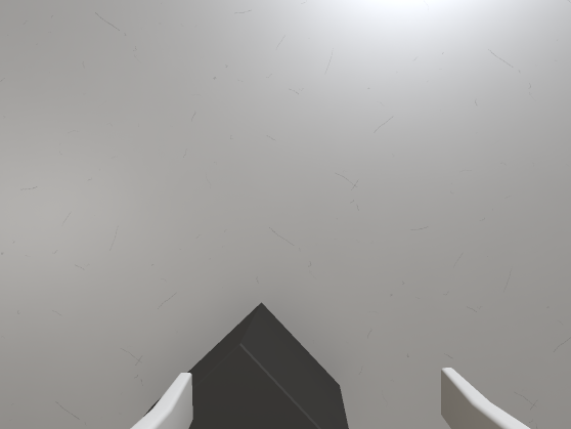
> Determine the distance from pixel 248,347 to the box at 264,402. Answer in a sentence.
The estimated distance from the box at 264,402 to pixel 248,347 is 1.1 in.
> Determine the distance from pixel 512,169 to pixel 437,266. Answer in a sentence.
The estimated distance from pixel 437,266 to pixel 512,169 is 3.4 in.
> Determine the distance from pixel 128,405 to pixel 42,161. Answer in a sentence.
The estimated distance from pixel 42,161 to pixel 128,405 is 7.4 in.
